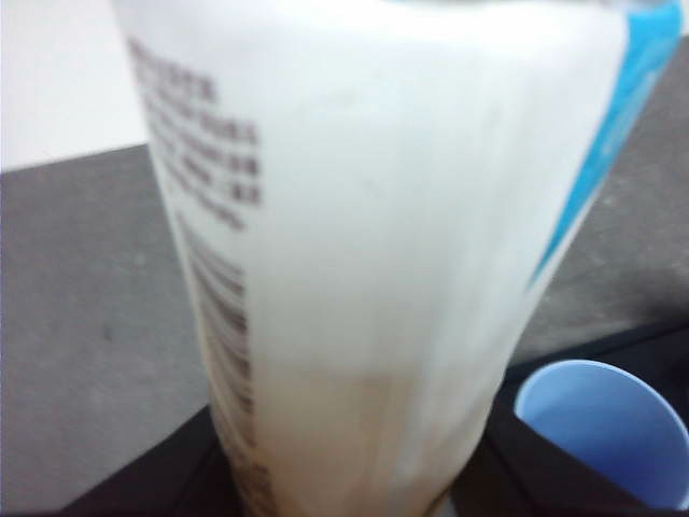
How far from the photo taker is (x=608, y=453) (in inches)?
11.07

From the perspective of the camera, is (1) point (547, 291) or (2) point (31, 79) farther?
(2) point (31, 79)

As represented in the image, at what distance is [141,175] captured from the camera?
21.90 inches

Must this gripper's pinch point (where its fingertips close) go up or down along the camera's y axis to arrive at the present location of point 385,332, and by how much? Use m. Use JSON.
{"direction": "up", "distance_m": 0.021}

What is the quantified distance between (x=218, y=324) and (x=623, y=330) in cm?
41.9

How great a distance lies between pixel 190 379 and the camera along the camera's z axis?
38.2cm

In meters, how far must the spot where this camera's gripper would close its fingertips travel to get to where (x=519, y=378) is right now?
0.29

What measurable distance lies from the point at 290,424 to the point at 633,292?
1.461 ft

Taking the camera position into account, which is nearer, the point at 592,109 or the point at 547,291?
the point at 592,109

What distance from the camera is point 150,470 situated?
77 millimetres

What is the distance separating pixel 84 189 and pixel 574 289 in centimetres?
51.4

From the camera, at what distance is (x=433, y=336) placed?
0.06 m

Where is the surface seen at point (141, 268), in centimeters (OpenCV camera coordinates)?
(-19.8, 0.9, 46.0)

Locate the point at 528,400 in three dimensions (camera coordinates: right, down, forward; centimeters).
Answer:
(9.0, 7.3, 25.3)

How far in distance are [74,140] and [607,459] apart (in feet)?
1.93

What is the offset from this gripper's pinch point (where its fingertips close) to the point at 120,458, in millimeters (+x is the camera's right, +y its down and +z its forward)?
(-162, 109, 218)

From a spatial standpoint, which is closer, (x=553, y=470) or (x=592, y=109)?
(x=592, y=109)

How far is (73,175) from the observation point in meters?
0.56

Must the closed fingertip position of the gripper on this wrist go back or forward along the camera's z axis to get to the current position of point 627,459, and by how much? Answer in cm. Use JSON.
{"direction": "forward", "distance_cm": 14.4}

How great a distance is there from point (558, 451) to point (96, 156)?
622mm

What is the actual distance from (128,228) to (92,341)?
135 millimetres

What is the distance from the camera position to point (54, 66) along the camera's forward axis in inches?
19.24

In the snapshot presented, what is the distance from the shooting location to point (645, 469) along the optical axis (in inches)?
9.90

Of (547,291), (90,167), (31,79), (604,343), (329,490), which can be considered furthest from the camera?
(90,167)

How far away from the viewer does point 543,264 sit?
61 millimetres

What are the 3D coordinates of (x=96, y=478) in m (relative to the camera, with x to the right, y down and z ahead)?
(-0.173, 0.149, 0.332)

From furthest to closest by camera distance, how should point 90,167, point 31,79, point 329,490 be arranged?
point 90,167, point 31,79, point 329,490
